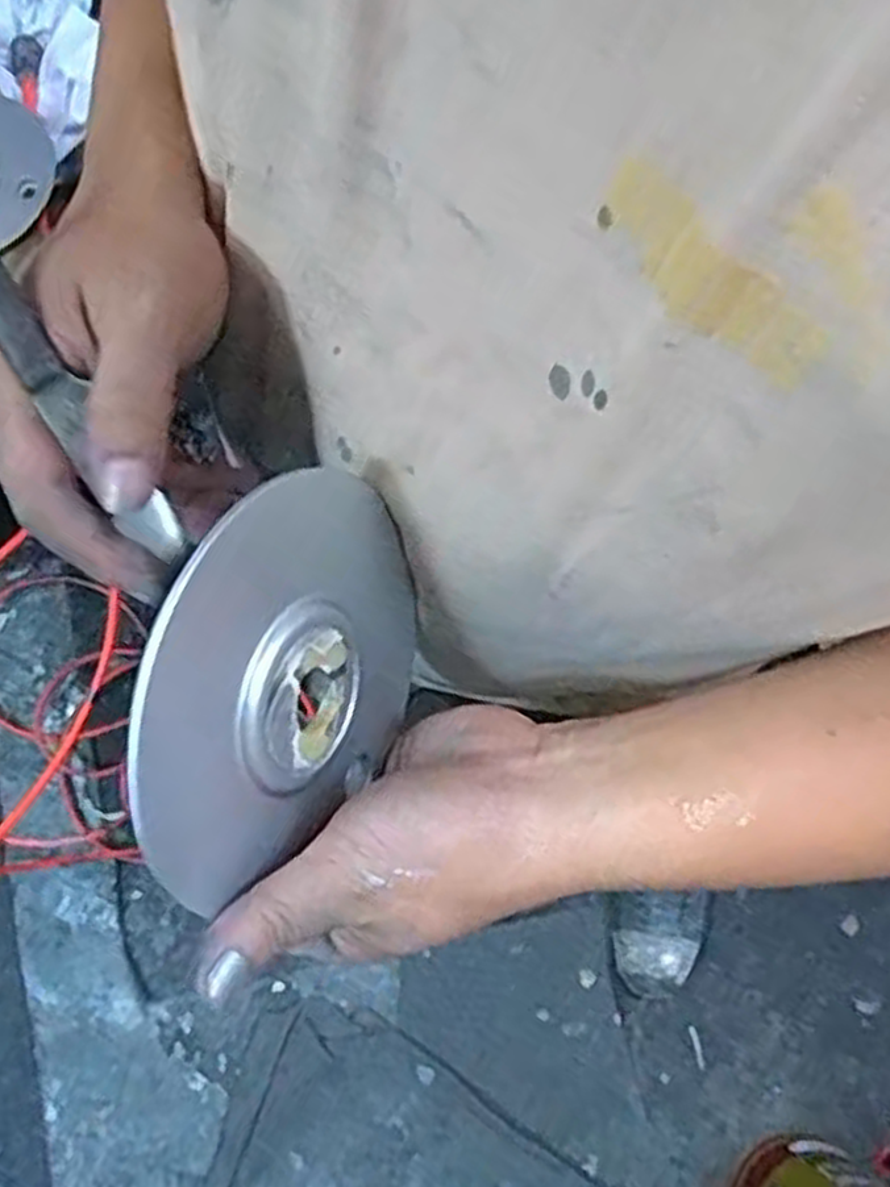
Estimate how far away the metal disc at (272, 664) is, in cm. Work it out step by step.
Edges: (272, 479), (272, 872)
True size: about 12.2 cm
Size in pixels = 872 - 479 = 393 px
Focal length: about 990 px
Depth = focal length * true size / size in pixels = 990 * 12.2 / 393 = 30.7 cm
